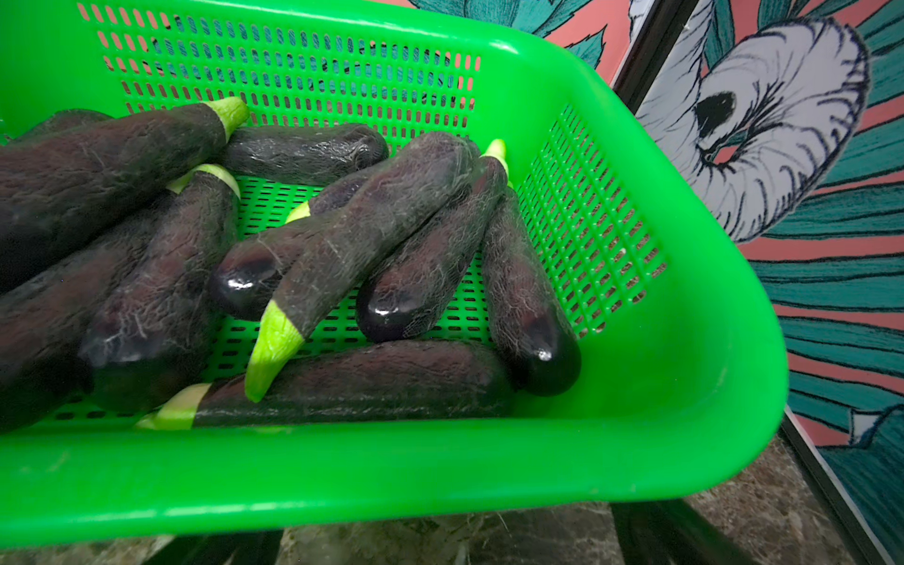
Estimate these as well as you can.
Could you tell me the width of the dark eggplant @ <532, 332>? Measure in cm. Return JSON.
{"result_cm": 3.4}
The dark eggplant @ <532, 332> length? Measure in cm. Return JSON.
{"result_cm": 10.2}
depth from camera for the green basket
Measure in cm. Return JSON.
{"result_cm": 21.3}
